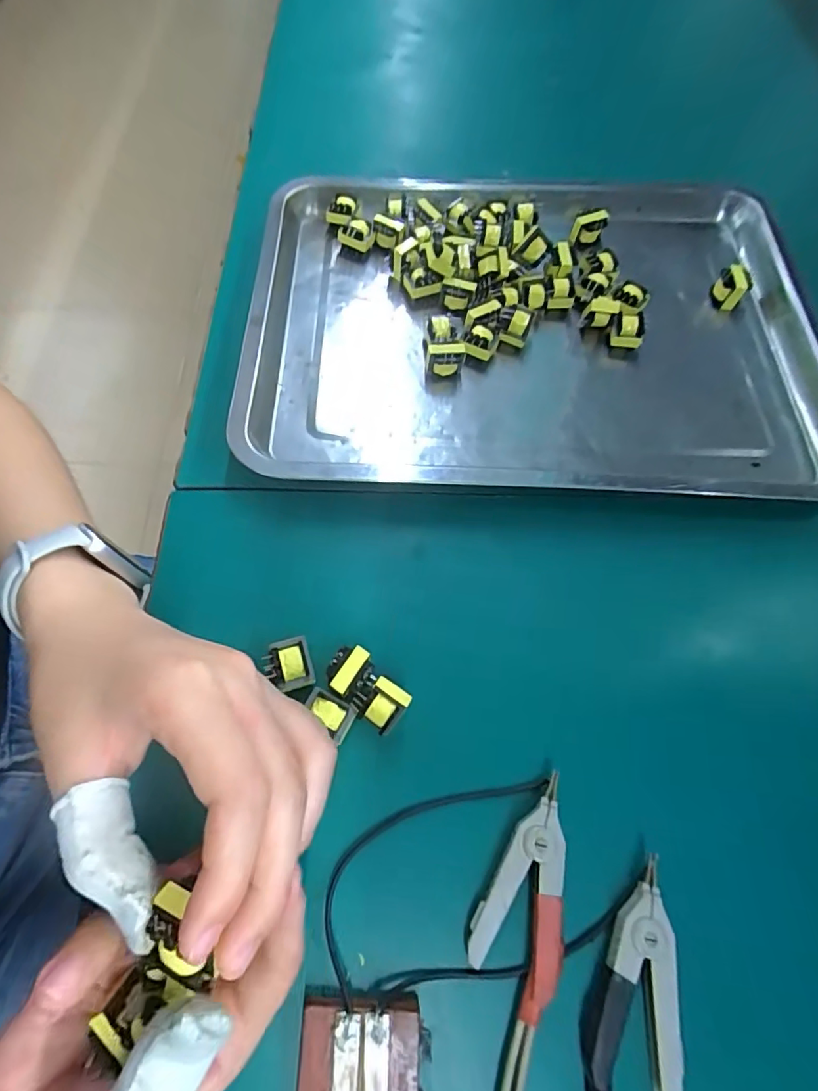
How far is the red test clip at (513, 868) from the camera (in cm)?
23.7
